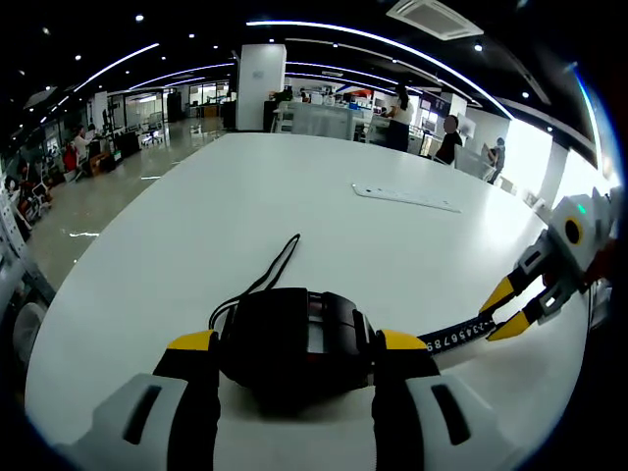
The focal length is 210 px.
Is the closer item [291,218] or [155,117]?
[291,218]

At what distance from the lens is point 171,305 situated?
0.535 feet

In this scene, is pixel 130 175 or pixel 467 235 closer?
pixel 467 235

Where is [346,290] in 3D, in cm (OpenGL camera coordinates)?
(4.4, -5.4, -20.5)

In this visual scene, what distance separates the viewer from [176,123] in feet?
15.003

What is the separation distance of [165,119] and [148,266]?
6.515 m

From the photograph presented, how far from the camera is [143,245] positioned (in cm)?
21.9

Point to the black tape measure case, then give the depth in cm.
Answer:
(291, 340), 7.7 cm

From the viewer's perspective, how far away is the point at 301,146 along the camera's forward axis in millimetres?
667

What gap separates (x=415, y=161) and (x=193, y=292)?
941mm

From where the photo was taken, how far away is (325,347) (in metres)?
0.078

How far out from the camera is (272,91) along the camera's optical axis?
13.680 ft

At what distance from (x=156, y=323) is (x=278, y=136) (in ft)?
2.678

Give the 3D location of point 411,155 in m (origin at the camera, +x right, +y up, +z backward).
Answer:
(0.545, 0.417, -0.888)

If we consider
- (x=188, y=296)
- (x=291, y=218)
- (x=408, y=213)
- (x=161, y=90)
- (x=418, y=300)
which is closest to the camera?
(x=188, y=296)

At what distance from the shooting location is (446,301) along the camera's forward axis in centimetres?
19.7

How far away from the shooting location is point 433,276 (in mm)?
230

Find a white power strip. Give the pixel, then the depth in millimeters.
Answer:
(408, 197), 421 millimeters

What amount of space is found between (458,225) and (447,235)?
0.277ft
